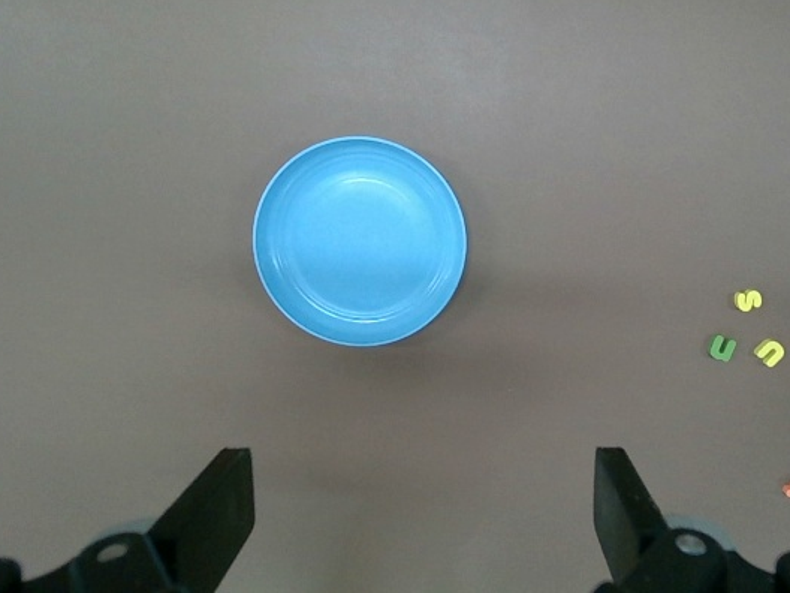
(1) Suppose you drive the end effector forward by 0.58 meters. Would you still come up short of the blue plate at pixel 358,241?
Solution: no
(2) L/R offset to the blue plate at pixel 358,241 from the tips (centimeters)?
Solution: Looks like 9.0 centimeters left.
